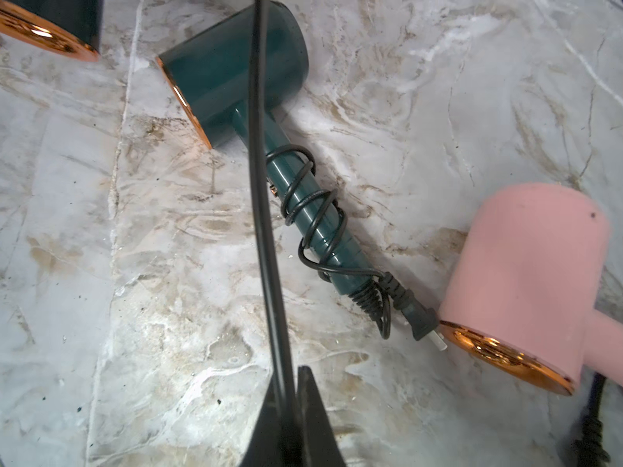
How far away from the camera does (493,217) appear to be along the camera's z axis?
0.20 meters

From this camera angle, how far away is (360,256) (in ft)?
0.65

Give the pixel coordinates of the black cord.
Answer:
(260, 202)

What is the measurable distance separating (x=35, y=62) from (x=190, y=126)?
0.646ft

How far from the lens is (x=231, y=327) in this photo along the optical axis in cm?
21.5

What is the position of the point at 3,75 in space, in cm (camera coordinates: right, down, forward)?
(-33.8, -16.1, 26.0)

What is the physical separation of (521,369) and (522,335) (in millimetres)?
44

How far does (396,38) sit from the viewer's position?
28.9 centimetres

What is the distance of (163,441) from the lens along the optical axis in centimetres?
19.4

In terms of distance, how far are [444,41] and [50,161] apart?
422 millimetres

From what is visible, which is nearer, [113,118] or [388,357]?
[388,357]

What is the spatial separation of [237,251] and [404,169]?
172 mm

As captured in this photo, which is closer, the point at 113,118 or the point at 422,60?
the point at 113,118

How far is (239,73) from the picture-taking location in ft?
0.66

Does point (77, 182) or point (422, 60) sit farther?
point (422, 60)

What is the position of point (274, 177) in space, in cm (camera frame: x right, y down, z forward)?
(-3.0, -4.1, 20.4)

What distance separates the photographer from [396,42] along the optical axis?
288 mm

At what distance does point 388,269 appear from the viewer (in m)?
0.23
